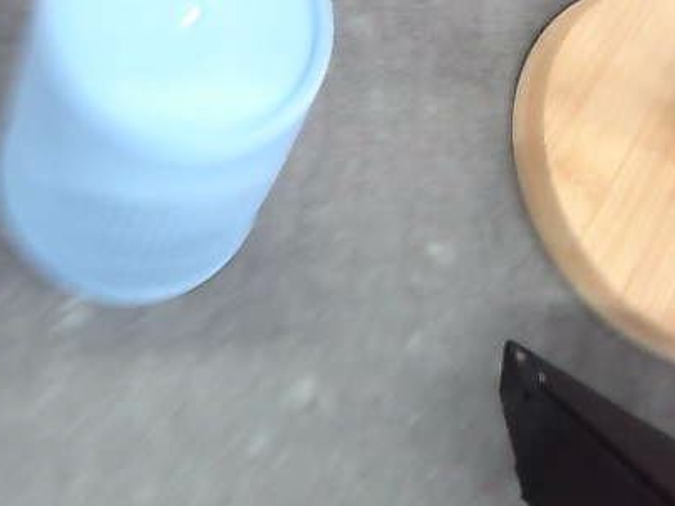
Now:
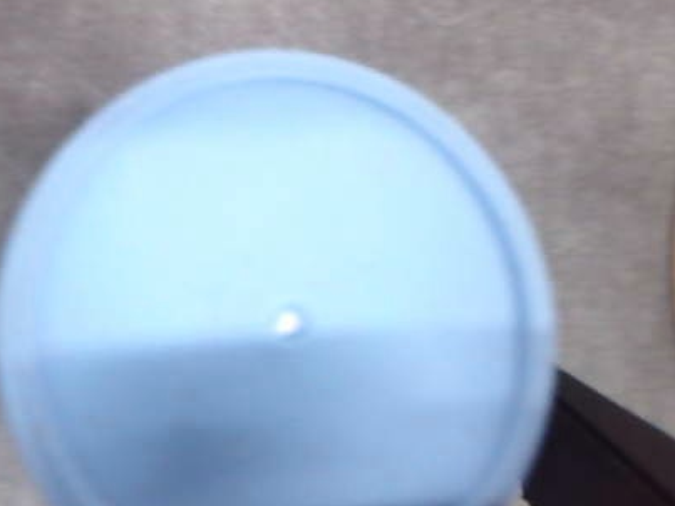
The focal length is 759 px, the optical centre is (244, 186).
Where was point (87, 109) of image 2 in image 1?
hidden
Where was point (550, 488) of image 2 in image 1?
on the gripper
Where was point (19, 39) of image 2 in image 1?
out of view
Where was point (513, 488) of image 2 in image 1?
moved
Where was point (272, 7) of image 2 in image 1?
out of view
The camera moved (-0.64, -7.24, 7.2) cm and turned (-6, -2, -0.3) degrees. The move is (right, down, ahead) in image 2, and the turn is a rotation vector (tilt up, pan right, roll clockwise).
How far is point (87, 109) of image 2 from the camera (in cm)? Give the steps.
Same point in image 1: hidden, so can't triangulate
Estimated depth ~ 18.7 cm
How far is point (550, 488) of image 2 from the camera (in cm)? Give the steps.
Same point in image 1: it moves with the camera, so can't triangulate
Estimated depth ~ 10.7 cm
